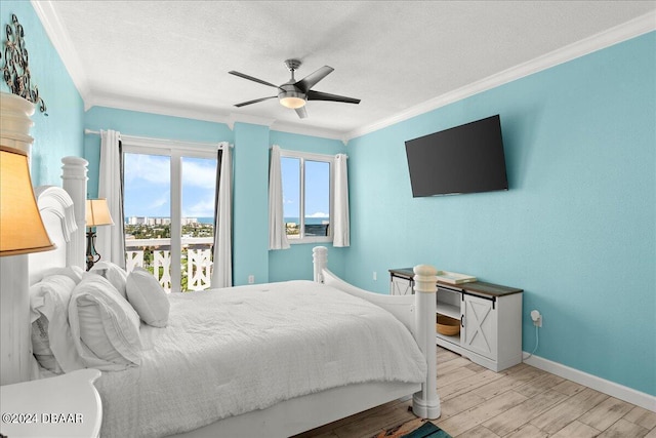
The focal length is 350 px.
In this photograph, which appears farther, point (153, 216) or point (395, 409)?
point (153, 216)

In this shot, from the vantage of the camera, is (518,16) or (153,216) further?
(153,216)

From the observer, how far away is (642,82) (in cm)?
247

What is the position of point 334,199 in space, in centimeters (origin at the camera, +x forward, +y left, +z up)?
(574, -11, 32)

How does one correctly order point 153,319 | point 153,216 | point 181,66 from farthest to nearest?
point 153,216
point 181,66
point 153,319

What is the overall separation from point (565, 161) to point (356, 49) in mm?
1977

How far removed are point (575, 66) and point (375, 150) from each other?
8.71ft

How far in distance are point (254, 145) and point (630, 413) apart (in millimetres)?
4570

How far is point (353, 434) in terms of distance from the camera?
2.16 m

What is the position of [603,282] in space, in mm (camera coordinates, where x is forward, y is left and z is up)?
(2672, -2122, -490)

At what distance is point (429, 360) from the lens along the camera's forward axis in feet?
7.48

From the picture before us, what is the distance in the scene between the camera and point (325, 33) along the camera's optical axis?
8.55ft

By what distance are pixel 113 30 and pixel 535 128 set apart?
3564 millimetres

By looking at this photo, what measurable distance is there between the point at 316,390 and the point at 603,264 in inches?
94.5

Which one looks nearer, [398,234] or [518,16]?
[518,16]

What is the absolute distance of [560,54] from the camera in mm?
2889

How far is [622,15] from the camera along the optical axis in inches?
93.8

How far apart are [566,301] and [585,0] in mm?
2216

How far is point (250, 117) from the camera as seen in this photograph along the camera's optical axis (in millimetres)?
4715

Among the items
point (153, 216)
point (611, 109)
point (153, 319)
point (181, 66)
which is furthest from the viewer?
point (153, 216)

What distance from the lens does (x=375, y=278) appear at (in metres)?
5.12

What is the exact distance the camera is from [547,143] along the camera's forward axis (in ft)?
9.89

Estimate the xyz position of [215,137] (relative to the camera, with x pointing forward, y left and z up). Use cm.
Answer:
(471, 153, 110)
